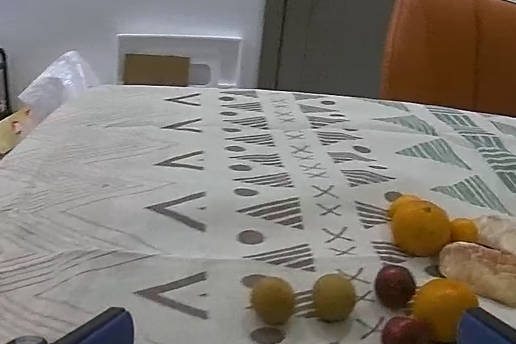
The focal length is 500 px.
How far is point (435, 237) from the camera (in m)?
0.337
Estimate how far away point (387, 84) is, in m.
0.806
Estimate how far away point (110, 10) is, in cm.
163.3
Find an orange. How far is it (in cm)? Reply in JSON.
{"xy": [441, 301], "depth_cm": 26.3}
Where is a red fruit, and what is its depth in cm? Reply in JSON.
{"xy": [393, 285], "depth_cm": 29.0}
